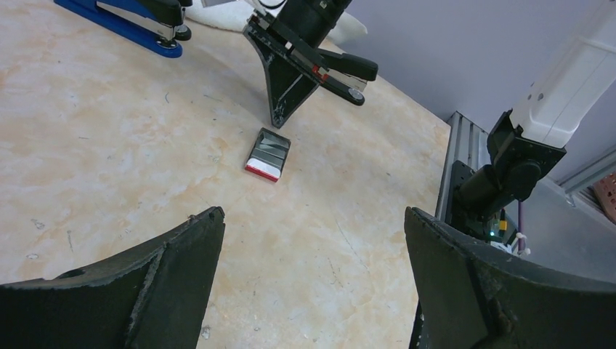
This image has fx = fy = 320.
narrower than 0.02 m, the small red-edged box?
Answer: No.
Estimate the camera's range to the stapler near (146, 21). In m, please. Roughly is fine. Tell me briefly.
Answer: Looks like 0.39 m.
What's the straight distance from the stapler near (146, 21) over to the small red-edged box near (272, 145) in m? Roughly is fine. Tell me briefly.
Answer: Straight line: 0.22 m.
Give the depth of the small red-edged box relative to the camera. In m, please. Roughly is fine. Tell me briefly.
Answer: I'd say 0.37 m.
